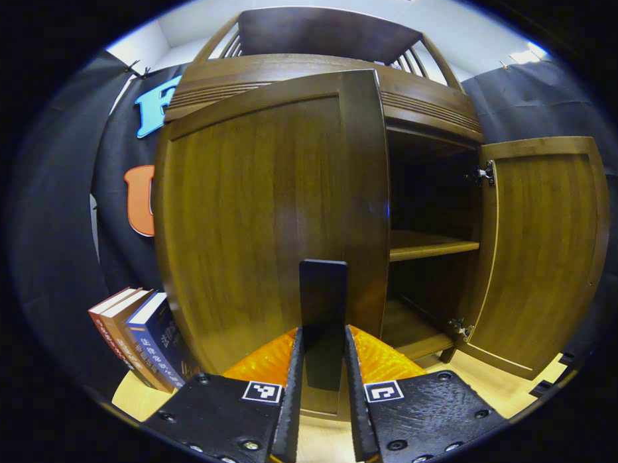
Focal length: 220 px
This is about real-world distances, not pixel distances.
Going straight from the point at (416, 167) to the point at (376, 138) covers 44.9 cm.
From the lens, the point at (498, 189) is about 24.4 cm away.
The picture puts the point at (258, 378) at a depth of 7.4 cm.
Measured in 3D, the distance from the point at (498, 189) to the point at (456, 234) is 14.7 cm.
